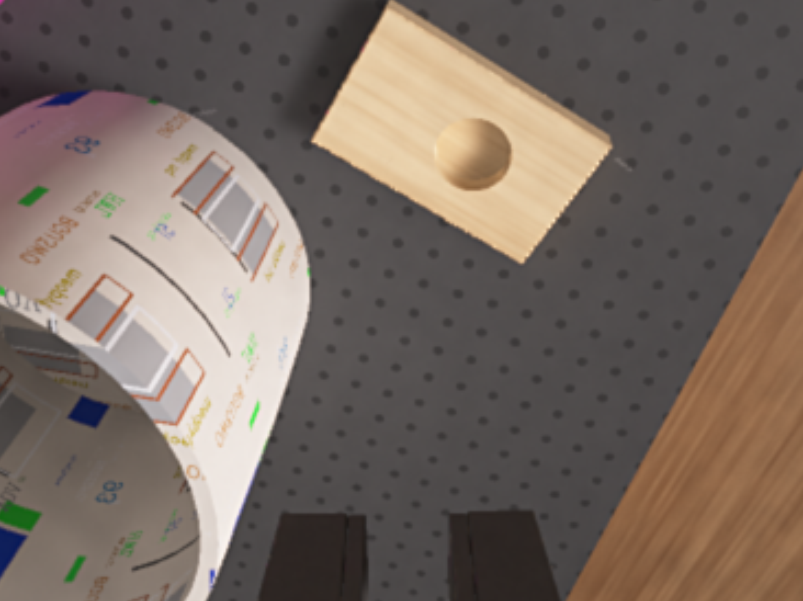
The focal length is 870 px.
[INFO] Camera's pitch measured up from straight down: 31 degrees
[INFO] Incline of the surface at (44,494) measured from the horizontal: 89 degrees
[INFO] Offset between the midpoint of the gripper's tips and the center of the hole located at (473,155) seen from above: 5 mm
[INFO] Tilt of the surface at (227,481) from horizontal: 90 degrees
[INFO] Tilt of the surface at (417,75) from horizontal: 0 degrees
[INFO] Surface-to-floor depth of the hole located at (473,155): 8 mm
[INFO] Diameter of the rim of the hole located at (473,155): 20 mm
